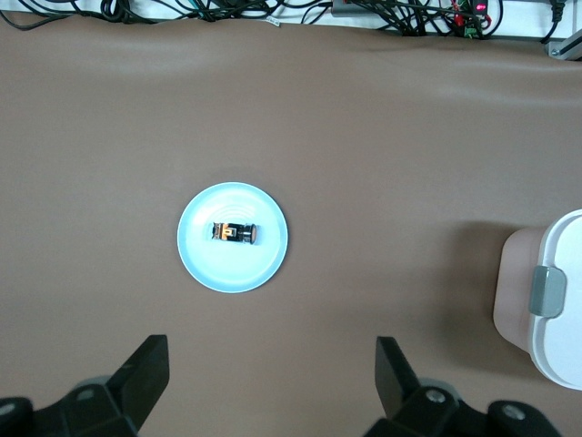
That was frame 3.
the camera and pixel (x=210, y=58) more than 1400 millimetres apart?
No.
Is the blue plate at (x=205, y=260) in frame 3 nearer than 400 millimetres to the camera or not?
No.
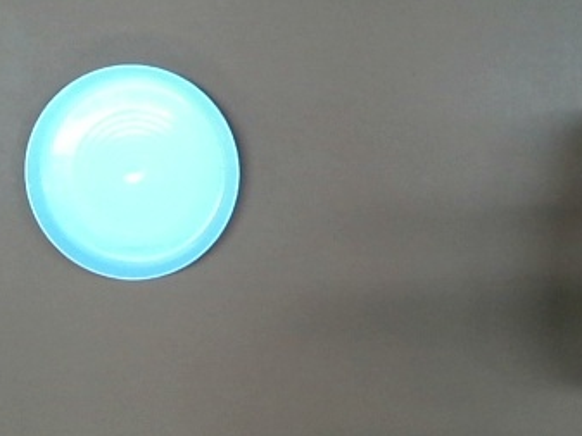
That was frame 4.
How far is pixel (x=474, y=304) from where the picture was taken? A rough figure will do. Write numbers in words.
Six hundred fourteen millimetres.
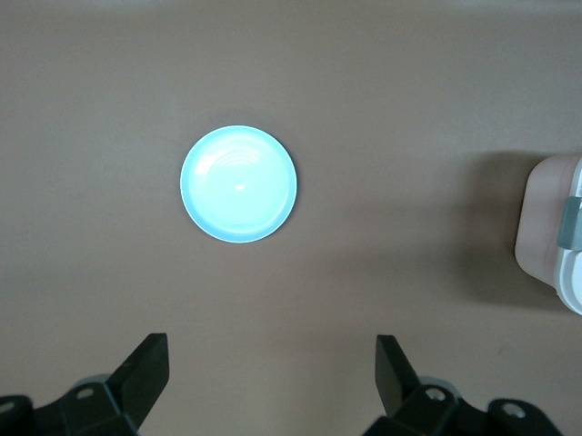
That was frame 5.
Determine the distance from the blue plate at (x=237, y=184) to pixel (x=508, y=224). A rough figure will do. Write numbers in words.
Four hundred forty-nine millimetres.
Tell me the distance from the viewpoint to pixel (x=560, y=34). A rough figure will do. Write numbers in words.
Five hundred forty millimetres.
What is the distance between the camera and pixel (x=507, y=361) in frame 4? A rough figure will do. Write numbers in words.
Six hundred twenty millimetres.
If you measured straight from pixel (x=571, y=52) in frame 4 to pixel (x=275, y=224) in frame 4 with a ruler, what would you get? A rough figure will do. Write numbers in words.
Two hundred ninety-seven millimetres.
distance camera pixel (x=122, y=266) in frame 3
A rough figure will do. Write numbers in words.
Six hundred six millimetres.
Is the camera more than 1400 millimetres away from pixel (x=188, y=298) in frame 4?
No.
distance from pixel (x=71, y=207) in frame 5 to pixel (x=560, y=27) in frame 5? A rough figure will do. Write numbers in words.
Eight hundred thirty millimetres.
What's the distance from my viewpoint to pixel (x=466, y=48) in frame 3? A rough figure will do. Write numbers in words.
Six hundred twenty-four millimetres.
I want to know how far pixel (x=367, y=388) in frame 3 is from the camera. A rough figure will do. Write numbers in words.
Five hundred ninety-seven millimetres.
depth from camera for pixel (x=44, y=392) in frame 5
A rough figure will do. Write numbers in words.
Six hundred twenty-six millimetres.
